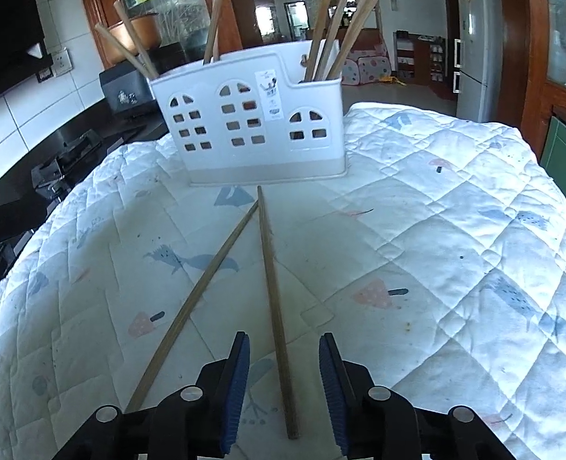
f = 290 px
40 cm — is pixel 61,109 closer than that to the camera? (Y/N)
N

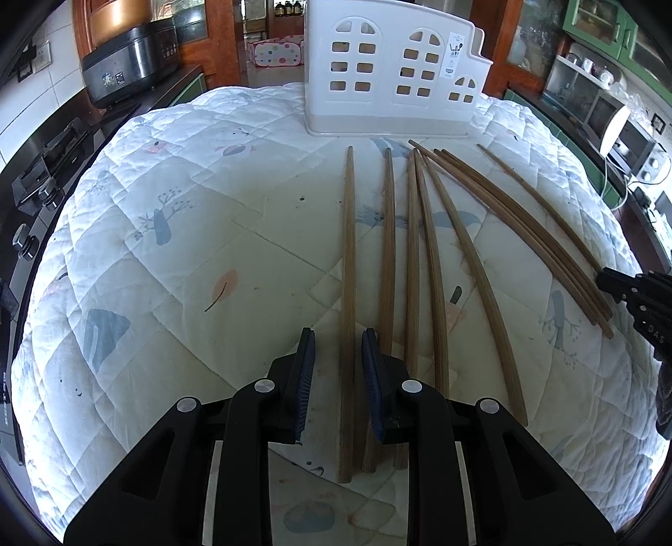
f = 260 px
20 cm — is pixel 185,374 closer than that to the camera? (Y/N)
Y

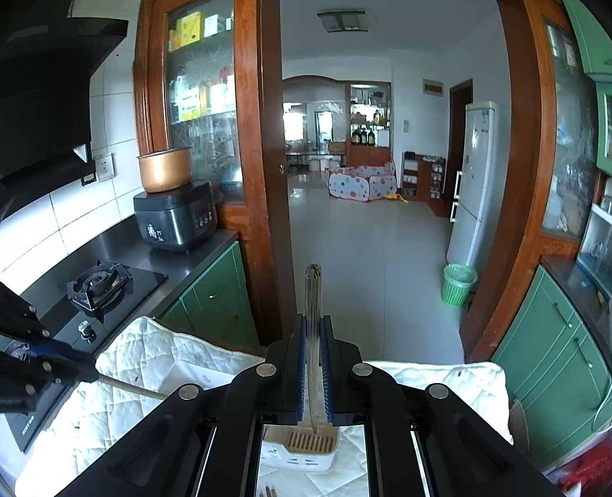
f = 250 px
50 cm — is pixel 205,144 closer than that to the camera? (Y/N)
N

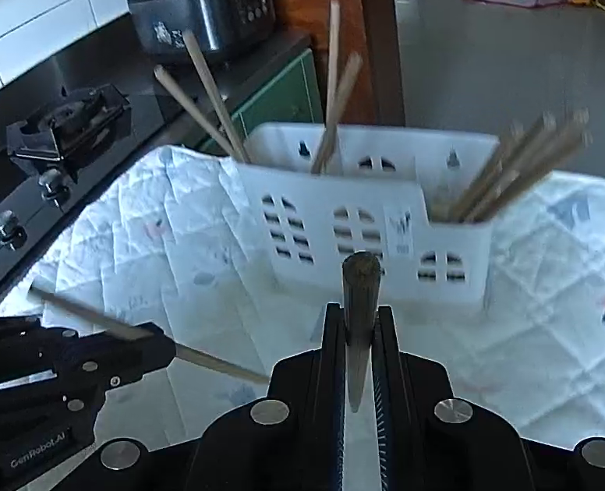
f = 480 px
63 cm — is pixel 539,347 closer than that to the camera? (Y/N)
Y

